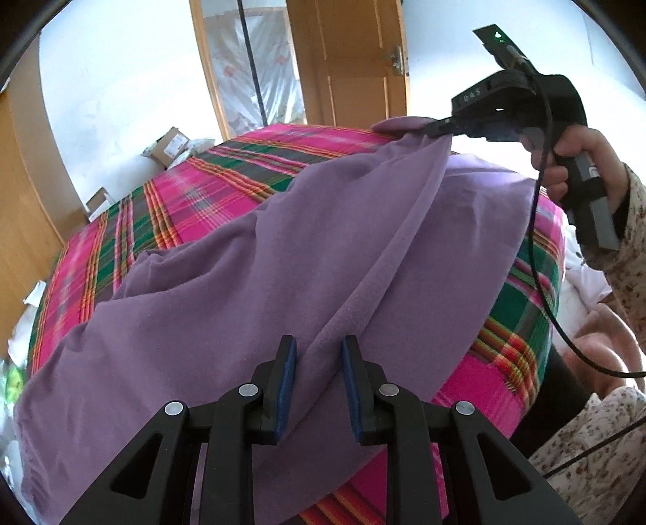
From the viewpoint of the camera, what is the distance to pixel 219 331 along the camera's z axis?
137 mm

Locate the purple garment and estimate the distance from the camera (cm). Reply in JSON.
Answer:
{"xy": [226, 291], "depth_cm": 15.7}

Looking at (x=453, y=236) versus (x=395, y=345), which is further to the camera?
(x=453, y=236)

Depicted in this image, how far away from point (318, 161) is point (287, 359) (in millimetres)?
332

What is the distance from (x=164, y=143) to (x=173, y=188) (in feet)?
3.19

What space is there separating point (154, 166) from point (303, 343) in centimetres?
153.0

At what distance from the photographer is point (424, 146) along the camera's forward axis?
239 mm

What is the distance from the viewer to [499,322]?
134 mm

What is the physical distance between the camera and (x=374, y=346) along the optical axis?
0.436 feet

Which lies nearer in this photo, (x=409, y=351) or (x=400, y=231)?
(x=409, y=351)

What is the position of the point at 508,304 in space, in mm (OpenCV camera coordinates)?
(133, 19, 140)

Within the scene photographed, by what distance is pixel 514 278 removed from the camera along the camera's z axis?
15.5cm

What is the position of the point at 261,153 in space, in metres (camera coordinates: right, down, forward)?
(-0.120, -0.245, 0.440)

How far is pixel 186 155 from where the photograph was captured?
1044 millimetres

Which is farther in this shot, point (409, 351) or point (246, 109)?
point (246, 109)

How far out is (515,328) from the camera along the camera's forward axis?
128 millimetres

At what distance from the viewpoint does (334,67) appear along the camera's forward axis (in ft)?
4.10

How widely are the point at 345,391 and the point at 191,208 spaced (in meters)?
0.32
